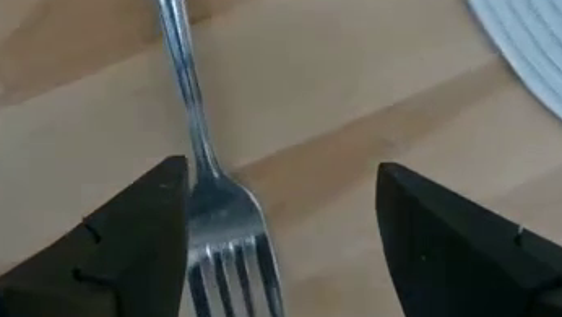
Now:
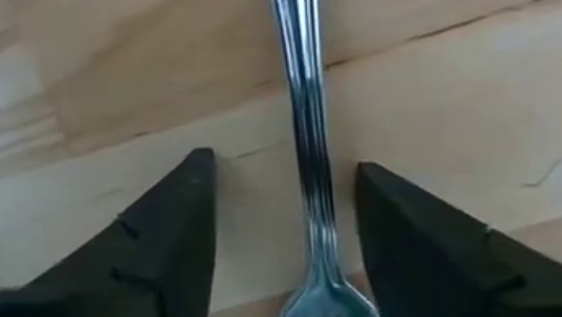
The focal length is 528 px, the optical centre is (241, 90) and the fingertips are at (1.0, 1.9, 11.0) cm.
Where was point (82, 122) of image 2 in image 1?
[17, 78]
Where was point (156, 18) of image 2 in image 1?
out of view
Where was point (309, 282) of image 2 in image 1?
[198, 176]
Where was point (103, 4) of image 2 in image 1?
out of view
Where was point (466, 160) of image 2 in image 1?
[299, 79]
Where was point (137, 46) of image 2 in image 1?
[52, 18]
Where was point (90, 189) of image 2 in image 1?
[28, 128]
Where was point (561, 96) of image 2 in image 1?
[356, 28]
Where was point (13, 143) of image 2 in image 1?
out of view
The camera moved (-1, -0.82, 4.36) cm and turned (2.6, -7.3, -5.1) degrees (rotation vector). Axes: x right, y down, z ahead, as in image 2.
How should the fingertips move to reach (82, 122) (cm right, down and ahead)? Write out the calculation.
Match in image 1: (17, 78)
Lens distortion: small
With the camera's turn undone = (17, 78) rotated by (-2.6, 7.3, 5.1) degrees = (94, 86)
Parallax in y = 86 − 122 = -36 px
Pixels from centre = 86 − 90 = -4 px
Depth = (focal length × move down − pixels from centre × move ahead) ÷ parallax = (528 × (-0.82) − (-4) × 4.36) ÷ (-36) = (-432.96 − (-17.44)) ÷ (-36) = -415.52 ÷ (-36) = 11.5 cm
Right of the camera = (x − centre x) × depth ÷ focal length = (82 − 241) × 11.5 ÷ 528 = -3.5 cm
Down from the camera = (y − centre y) × depth ÷ focal length = (122 − 90) × 11.5 ÷ 528 = 0.7 cm
Offset = (right, down, depth) − fingertips = (-3.5, 0.7, 11.5) − (1.0, 1.9, 11.0) = (-4.5, -1.2, 0.5) cm
Between the fingers? maybe
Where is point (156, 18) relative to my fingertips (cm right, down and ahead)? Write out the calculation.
Match in image 1: out of view, so can't triangulate
Depth by eye ≈ 10.2 cm
Right of the camera = (x − centre x) × depth ÷ focal length = (156 − 241) × 10.2 ÷ 528 = -1.6 cm
Down from the camera = (y − centre y) × depth ÷ focal length = (18 − 90) × 10.2 ÷ 528 = -1.4 cm
Offset = (right, down, depth) − fingertips = (-1.6, -1.4, 10.2) − (1.0, 1.9, 11.0) = (-2.6, -3.3, -0.8) cm
Between the fingers? no
